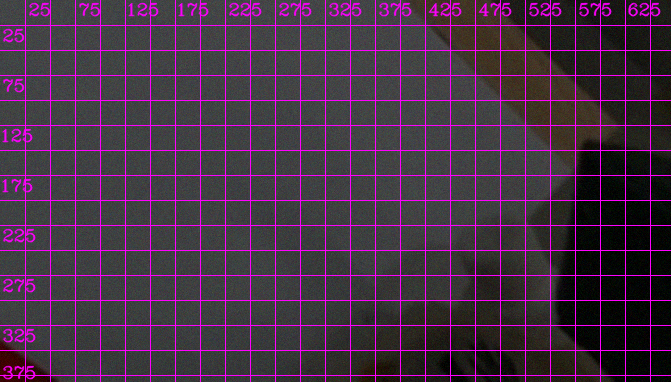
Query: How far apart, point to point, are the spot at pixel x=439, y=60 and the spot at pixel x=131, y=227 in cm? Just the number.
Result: 21.4
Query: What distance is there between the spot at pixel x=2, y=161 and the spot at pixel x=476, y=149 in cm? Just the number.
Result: 24.3
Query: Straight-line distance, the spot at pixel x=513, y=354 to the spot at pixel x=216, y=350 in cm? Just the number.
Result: 13.2
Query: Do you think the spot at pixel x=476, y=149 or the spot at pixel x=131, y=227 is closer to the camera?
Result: spot at pixel x=131, y=227
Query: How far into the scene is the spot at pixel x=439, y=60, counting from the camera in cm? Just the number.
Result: 45.9
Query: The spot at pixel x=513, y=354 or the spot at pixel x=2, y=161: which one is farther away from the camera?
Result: spot at pixel x=2, y=161
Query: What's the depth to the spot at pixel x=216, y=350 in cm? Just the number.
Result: 31.7
